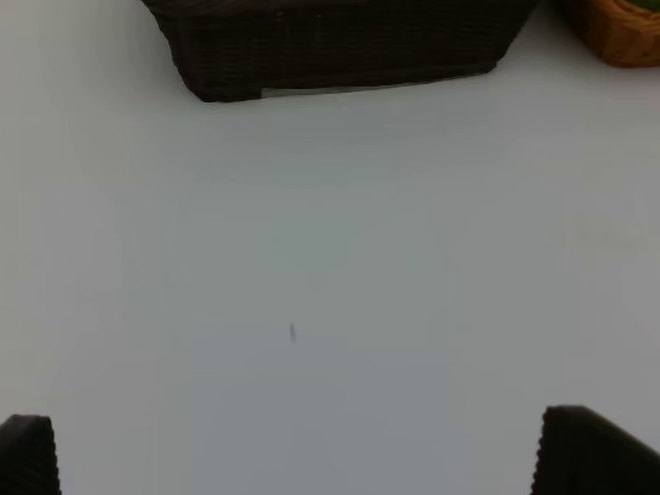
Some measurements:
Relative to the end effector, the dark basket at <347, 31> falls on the right.
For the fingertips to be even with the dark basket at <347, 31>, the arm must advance 39 centimeters.
